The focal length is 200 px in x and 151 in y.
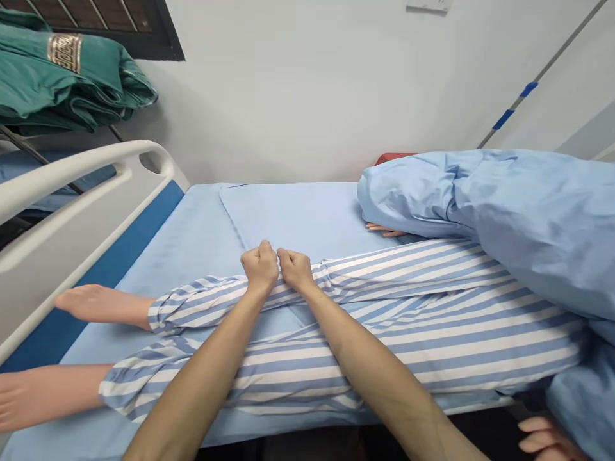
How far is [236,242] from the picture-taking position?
0.59 m

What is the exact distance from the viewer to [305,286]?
13.99 inches

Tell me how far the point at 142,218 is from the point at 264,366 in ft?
1.91

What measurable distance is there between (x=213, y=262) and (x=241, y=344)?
0.32 meters

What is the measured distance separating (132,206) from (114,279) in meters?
0.24

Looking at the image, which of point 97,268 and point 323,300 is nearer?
point 323,300

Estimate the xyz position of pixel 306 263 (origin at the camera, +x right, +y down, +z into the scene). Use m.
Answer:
(-0.003, 0.083, 0.384)

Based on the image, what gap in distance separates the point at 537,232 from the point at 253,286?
456mm

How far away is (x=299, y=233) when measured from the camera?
0.63 meters

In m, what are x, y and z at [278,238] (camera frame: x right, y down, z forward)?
(-0.088, 0.032, 0.607)

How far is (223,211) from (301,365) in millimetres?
615

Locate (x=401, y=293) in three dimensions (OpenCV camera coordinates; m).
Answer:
(0.214, 0.189, 0.450)

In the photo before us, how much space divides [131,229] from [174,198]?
0.26m

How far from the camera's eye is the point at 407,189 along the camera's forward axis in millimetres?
491

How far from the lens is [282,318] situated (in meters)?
0.43

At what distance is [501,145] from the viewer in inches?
44.93

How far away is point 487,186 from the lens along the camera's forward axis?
375mm

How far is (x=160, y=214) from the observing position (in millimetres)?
660

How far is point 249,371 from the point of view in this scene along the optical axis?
29.0cm
